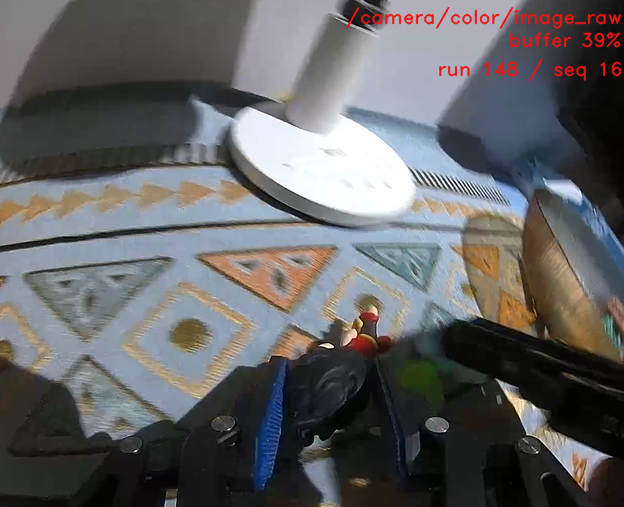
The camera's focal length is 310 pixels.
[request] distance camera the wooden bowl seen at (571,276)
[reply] ~6.5 inches
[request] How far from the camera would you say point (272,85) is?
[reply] ~11.1 inches
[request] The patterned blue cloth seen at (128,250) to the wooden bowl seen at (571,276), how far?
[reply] ~11.1 inches
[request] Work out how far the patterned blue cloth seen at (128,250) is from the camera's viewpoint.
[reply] ~5.6 inches
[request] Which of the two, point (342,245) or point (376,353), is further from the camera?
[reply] point (342,245)
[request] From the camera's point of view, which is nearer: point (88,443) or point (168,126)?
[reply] point (88,443)
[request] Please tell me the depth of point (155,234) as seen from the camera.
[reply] ~6.1 inches
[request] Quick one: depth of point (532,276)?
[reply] ~8.8 inches
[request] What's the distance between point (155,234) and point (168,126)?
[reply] ~4.6 inches
